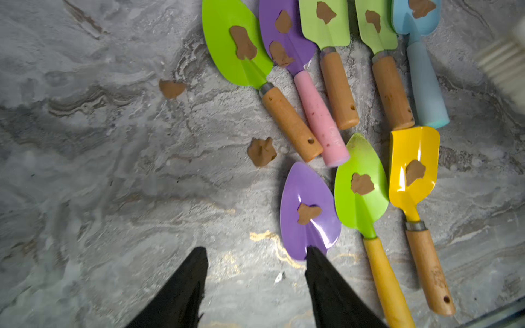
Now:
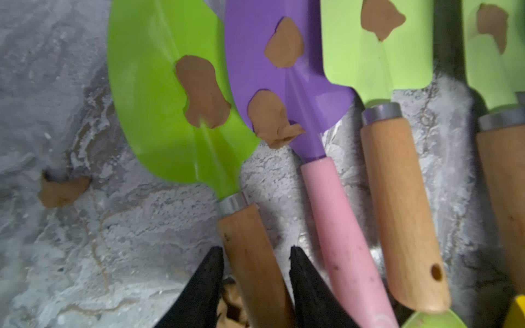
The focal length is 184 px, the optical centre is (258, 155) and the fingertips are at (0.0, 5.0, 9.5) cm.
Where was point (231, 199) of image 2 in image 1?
[268, 83]
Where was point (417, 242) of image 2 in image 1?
[345, 98]
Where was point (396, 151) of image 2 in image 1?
[335, 65]
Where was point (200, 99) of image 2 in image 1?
[242, 46]
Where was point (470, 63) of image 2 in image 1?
[362, 32]
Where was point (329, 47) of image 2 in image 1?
[303, 23]
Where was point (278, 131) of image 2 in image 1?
[283, 59]
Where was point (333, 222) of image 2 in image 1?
[309, 94]
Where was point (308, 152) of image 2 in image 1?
[296, 69]
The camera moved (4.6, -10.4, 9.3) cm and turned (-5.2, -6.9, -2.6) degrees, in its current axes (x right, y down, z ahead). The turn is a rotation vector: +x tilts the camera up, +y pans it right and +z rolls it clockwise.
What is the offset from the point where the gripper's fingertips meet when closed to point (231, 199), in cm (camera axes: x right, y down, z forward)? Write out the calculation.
Match in image 1: (268, 83)
Lens distortion: small, but non-square pixels can throw off triangulation
Depth ≈ 9.2 cm
Right of the camera = (x − centre x) × depth ÷ focal length = (231 − 258) × 9.2 ÷ 184 = -1.3 cm
Down from the camera = (y − centre y) × depth ÷ focal length = (199 − 155) × 9.2 ÷ 184 = 2.2 cm
From the fingertips = (right, down, depth) − fingertips = (-1.3, 2.2, 9.2) − (0.0, 5.0, 9.5) = (-1.3, -2.8, -0.3) cm
Would the fingertips close on that exact spot? no
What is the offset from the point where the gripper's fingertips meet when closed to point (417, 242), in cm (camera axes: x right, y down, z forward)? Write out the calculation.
Match in image 1: (345, 98)
Lens distortion: small, but non-square pixels can throw off triangulation
Depth ≈ 8.1 cm
Right of the camera ≈ 7.0 cm
Down from the camera ≈ 3.6 cm
From the fingertips = (right, down, depth) − fingertips = (7.0, 3.6, 8.1) − (0.0, 5.0, 9.5) = (7.0, -1.4, -1.4) cm
Would the fingertips close on that exact spot? no
